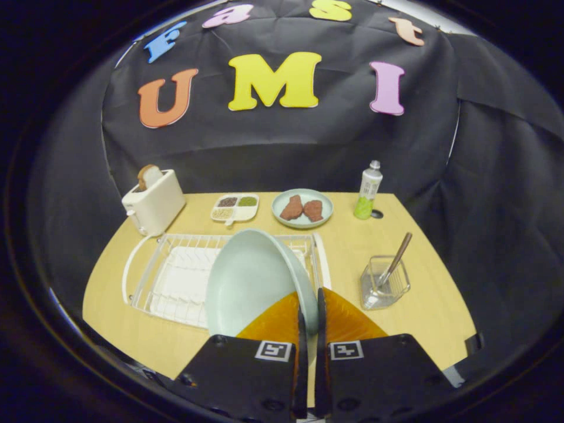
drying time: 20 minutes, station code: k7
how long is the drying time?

20 minutes

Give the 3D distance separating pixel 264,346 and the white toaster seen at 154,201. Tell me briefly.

~566 millimeters

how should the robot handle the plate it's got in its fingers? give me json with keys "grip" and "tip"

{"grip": "firm but gentle on the rim", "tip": "lower it slowly so it doesn't chip or slip"}

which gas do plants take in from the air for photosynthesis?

carbon dioxide

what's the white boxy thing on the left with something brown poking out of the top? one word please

toaster

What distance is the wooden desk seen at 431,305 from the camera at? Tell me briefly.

It's about 288 millimeters away.

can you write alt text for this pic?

a gripper with orange fingers holds a pale plate over a white rack on a wooden table, with colorful letters on a black backdrop behind.

